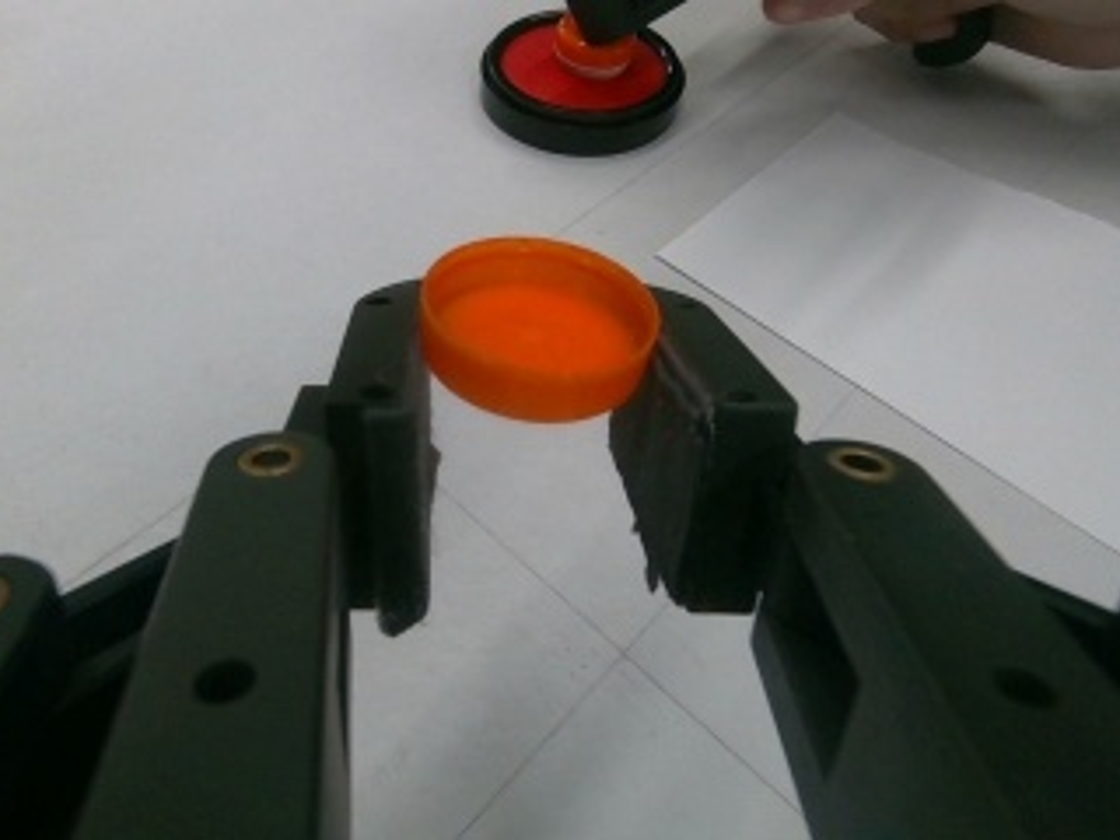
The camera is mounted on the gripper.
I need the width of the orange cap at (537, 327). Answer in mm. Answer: about 32 mm
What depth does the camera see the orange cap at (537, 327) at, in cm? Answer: about 10.8 cm
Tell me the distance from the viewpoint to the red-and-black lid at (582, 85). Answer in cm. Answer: about 24.7 cm
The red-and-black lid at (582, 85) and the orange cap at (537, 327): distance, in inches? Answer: about 6.8 in
